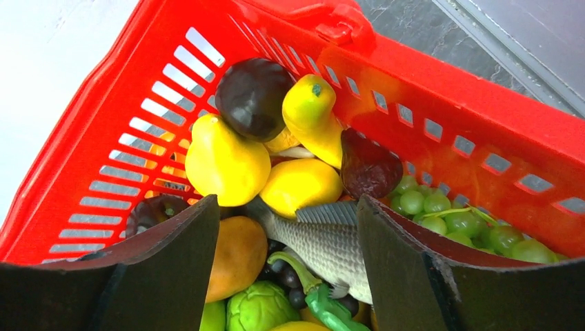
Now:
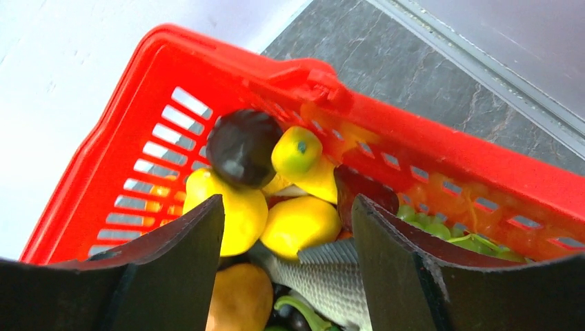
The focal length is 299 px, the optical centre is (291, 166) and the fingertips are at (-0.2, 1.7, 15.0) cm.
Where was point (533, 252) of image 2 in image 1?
[532, 224]
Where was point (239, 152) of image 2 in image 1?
[249, 100]
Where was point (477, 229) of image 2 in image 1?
[478, 202]
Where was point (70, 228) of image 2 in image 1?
[63, 175]
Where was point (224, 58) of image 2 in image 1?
out of view
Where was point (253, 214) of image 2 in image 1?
[256, 167]
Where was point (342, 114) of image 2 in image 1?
[363, 55]
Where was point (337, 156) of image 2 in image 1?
[347, 116]
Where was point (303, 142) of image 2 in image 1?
[319, 86]
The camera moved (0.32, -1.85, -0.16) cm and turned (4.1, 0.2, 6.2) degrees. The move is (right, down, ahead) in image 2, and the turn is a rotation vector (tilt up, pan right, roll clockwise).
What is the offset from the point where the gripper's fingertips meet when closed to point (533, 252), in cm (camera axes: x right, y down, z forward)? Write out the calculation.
Same point in image 1: (532, 224)
Lens distortion: small
Corrected for the turn = (532, 224) rotated by (-4.1, -0.2, -6.2) degrees = (540, 219)
Shift in y = 219 - 252 = -33 px
Pixels from centre = 219 - 166 = 53 px
Depth = (focal length × move down - pixels from centre × move ahead) / shift = (299 × (-1.85) - 53 × (-0.16)) / (-33) = (-553.15 - (-8.48)) / (-33) = -544.67 / (-33) = 16.5 cm
Right of the camera ≈ 13.6 cm
Down from the camera ≈ 4.8 cm
Offset = (right, down, depth) - fingertips = (13.6, 4.8, 16.5) - (-0.2, 1.7, 15.0) = (13.8, 3.1, 1.5) cm
Between the fingers? no
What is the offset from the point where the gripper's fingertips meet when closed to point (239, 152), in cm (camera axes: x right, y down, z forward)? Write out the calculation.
Same point in image 1: (249, 100)
Lens distortion: small
Corrected for the turn = (249, 100) rotated by (-4.1, -0.2, -6.2) degrees = (243, 127)
Shift in y = 127 - 152 = -25 px
Pixels from centre = 127 - 166 = -39 px
Depth = (focal length × move down - pixels from centre × move ahead) / shift = (299 × (-1.85) - (-39) × (-0.16)) / (-25) = (-553.15 - 6.24) / (-25) = -559.39 / (-25) = 22.4 cm
Right of the camera = (x - centre x) × depth / focal length = (239 - 291) × 22.4 / 299 = -3.9 cm
Down from the camera = (y - centre y) × depth / focal length = (152 - 166) × 22.4 / 299 = -1.0 cm
Offset = (right, down, depth) - fingertips = (-3.9, -1.0, 22.4) - (-0.2, 1.7, 15.0) = (-3.7, -2.7, 7.4) cm
Between the fingers? no
